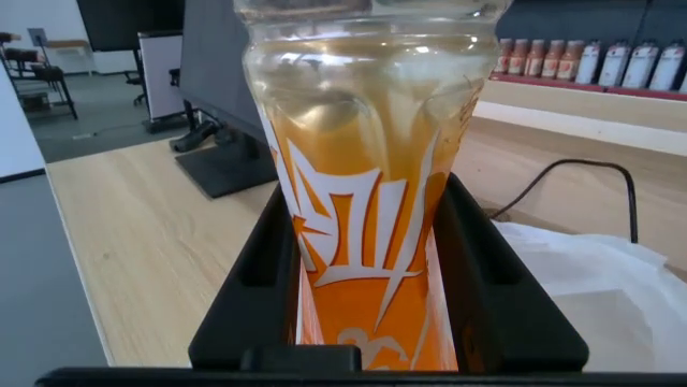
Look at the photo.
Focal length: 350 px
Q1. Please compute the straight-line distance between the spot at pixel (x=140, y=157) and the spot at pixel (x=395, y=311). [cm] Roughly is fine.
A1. Just about 77 cm.

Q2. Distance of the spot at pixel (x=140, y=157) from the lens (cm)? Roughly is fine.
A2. Somewhere near 73 cm.

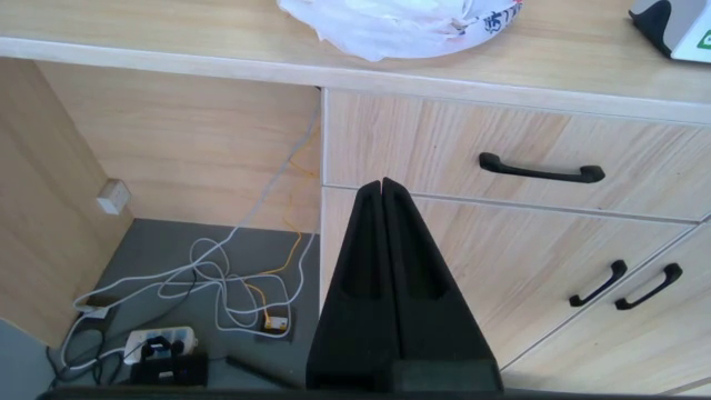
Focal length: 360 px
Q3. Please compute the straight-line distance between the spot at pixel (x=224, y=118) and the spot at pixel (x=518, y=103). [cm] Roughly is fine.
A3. Just about 78 cm.

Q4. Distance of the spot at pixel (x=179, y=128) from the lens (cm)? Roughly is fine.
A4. Somewhere near 95 cm.

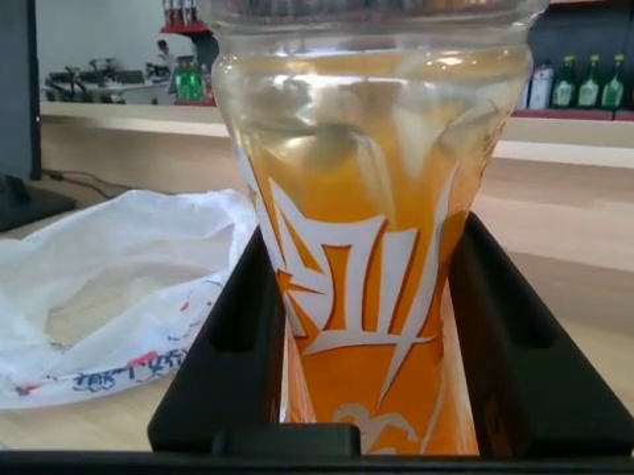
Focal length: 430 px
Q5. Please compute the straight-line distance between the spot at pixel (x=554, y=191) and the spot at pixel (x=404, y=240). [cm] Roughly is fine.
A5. Just about 51 cm.

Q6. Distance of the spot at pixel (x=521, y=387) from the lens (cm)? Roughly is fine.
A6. Somewhere near 7 cm.

